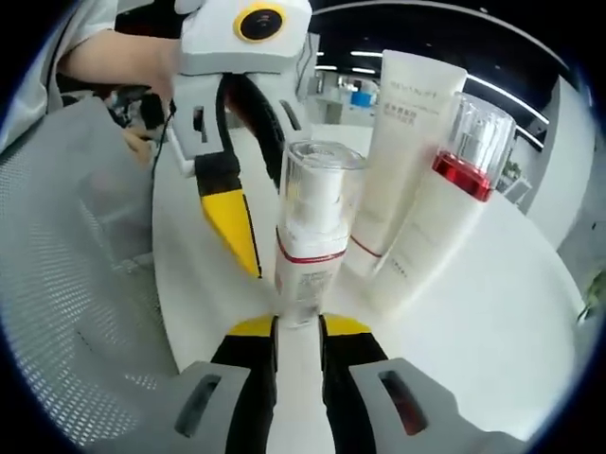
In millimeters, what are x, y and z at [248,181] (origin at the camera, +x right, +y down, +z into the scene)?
(-79, -73, 298)

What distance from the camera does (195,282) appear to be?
15.3 centimetres

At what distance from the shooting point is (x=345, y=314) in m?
0.147

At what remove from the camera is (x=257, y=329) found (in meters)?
0.089

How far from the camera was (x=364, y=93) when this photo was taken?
2471 millimetres

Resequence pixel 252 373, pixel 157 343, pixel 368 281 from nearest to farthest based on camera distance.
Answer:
pixel 252 373 < pixel 157 343 < pixel 368 281

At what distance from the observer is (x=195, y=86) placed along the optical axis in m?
0.086

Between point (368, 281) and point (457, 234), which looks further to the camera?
point (368, 281)

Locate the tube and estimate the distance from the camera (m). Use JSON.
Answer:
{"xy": [402, 151], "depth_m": 0.111}

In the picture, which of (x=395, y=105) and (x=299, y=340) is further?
(x=299, y=340)

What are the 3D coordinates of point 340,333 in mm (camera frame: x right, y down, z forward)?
(19, 49, 84)

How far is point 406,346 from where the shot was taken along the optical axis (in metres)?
0.124

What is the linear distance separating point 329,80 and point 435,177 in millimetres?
5539

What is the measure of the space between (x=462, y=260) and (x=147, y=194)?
496 millimetres

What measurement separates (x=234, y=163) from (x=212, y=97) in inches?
1.87

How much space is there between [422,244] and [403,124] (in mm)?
76

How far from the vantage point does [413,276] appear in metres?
0.112

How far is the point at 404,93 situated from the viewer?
9.4cm
